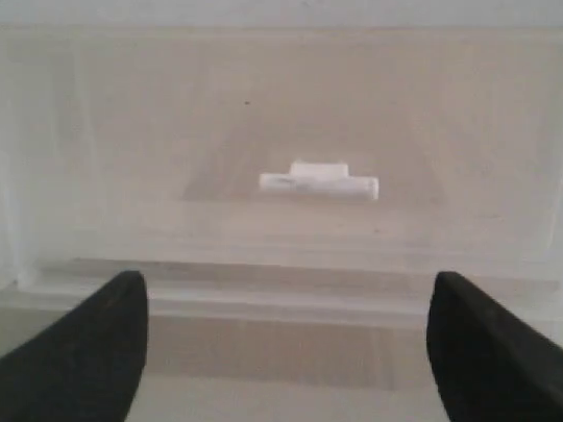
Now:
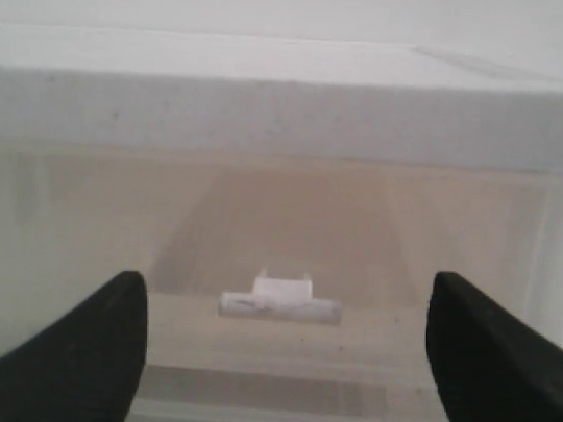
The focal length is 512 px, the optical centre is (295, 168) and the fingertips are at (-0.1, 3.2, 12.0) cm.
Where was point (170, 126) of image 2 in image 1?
[205, 2]
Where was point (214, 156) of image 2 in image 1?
[250, 35]
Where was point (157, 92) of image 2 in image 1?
out of view
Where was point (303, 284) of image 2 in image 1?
[339, 166]
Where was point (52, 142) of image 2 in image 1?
[90, 27]
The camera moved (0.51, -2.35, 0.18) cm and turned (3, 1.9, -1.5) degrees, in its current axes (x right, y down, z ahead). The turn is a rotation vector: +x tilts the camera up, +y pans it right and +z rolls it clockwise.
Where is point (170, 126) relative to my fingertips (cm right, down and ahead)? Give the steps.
Same point in image 1: (205, 2)
Lens distortion: small
Corrected for the turn = (205, 2) rotated by (-3, -1.9, 1.5) degrees = (193, 28)
Shift in y = 28 - 126 = -98 px
Pixels from centre = 28 - 168 = -140 px
Depth = (focal length * move down - pixels from centre * move ahead) / shift = (512 * (-2.35) - (-140) * 0.18) / (-98) = (-1203.2 - (-25.2)) / (-98) = -1178 / (-98) = 12.0 cm
Right of the camera = (x - centre x) * depth / focal length = (170 - 295) * 12.0 / 512 = -2.9 cm
Down from the camera = (y - centre y) * depth / focal length = (126 - 168) * 12.0 / 512 = -1.0 cm
Offset = (right, down, depth) - fingertips = (-2.9, -1.0, 12.0) - (-0.1, 3.2, 12.0) = (-2.8, -4.2, 0.0) cm
Would closing now pinch that exact spot? no
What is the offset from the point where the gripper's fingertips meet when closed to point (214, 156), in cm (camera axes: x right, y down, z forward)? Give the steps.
Same point in image 1: (250, 35)
Lens distortion: small
Corrected for the turn = (250, 35) rotated by (-3, -1.9, 1.5) degrees = (237, 62)
Shift in y = 62 - 156 = -94 px
Pixels from centre = 62 - 168 = -106 px
Depth = (focal length * move down - pixels from centre * move ahead) / shift = (512 * (-2.35) - (-106) * 0.18) / (-94) = (-1203.2 - (-19.08)) / (-94) = -1184.12 / (-94) = 12.6 cm
Right of the camera = (x - centre x) * depth / focal length = (214 - 295) * 12.6 / 512 = -2.0 cm
Down from the camera = (y - centre y) * depth / focal length = (156 - 168) * 12.6 / 512 = -0.3 cm
Offset = (right, down, depth) - fingertips = (-2.0, -0.3, 12.6) - (-0.1, 3.2, 12.0) = (-1.9, -3.5, 0.6) cm
Would closing now pinch that exact spot? no
